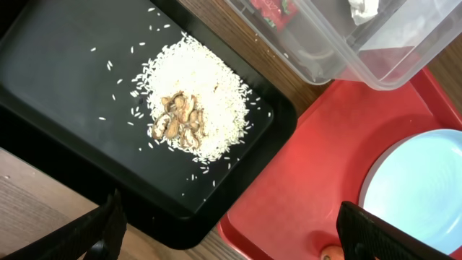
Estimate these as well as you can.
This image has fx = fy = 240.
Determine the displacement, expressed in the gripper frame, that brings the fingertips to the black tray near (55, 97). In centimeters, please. 17 centimeters to the left, 0 centimeters up and 14 centimeters forward, gripper frame.
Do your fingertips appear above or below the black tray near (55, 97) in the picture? In the picture, the fingertips are below the black tray near (55, 97).
